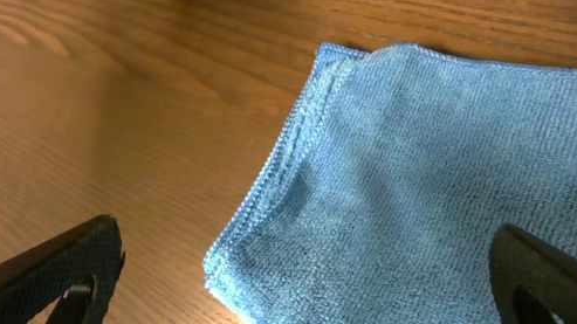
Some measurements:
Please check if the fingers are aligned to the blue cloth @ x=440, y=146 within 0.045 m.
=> No.
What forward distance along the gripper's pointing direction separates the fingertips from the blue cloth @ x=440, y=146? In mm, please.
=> Estimated 71 mm.
